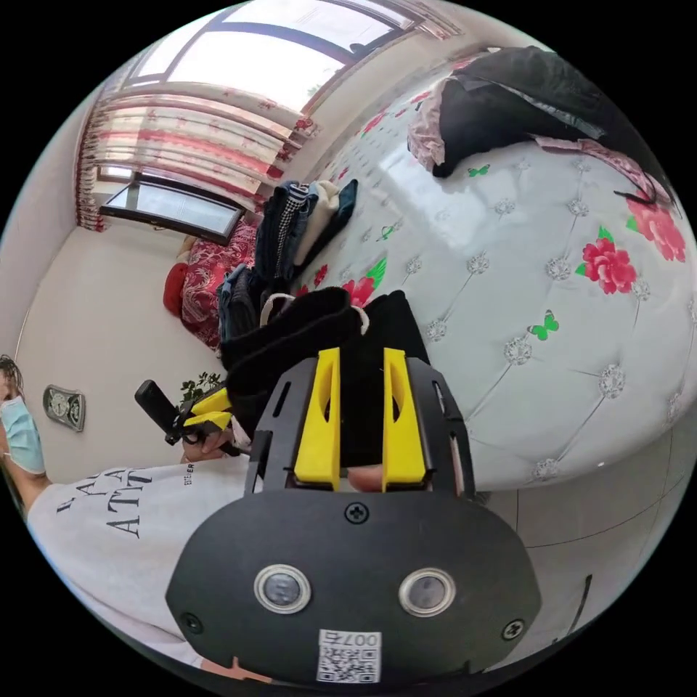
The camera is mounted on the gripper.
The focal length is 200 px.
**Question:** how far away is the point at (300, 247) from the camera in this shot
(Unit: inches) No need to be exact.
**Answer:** 38 inches

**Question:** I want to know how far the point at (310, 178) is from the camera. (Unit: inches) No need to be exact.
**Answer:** 71 inches

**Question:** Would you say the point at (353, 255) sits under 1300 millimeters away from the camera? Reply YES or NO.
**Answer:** YES

